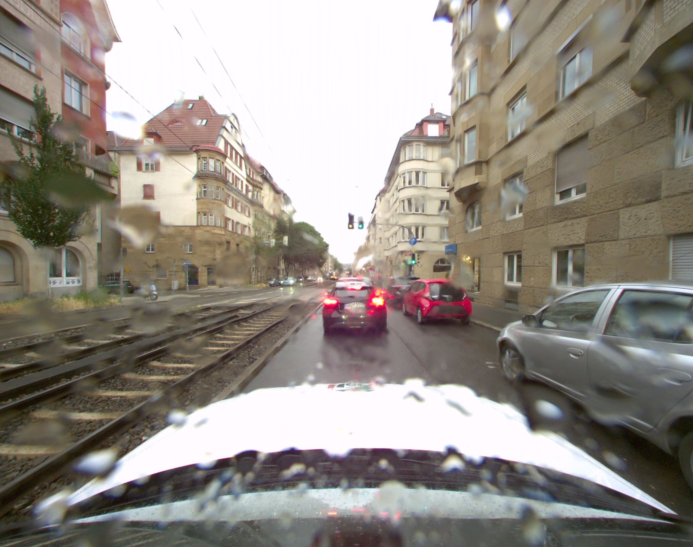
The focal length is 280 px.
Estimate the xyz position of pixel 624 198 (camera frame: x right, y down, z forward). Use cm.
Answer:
(682, -182, 697)

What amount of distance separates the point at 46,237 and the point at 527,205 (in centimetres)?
1941

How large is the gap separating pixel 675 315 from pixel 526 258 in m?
9.49

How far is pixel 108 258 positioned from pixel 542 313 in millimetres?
46373

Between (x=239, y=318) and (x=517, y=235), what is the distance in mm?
11198

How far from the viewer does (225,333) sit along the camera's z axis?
832cm

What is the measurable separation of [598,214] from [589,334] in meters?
7.00

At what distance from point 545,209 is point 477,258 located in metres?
6.71

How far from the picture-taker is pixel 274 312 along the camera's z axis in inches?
514

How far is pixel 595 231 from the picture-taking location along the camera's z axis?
7.77 m

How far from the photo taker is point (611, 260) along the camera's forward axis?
7299 mm

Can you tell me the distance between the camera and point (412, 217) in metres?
33.7

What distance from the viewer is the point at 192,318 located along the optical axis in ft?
37.8

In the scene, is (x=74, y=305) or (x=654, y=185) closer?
(x=654, y=185)

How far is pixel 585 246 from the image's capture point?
26.8 ft

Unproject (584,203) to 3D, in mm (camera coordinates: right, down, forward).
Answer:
(6815, -1983, 8138)

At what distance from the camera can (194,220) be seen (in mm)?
34372

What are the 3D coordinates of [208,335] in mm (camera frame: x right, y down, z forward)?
(-3851, 1698, 7852)

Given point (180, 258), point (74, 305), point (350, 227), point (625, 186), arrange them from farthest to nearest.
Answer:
1. point (180, 258)
2. point (350, 227)
3. point (74, 305)
4. point (625, 186)

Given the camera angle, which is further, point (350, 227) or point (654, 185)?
point (350, 227)

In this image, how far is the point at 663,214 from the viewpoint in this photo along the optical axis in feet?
20.1

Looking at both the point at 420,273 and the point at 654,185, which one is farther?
the point at 420,273

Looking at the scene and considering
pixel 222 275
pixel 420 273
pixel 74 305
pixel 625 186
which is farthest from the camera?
pixel 222 275
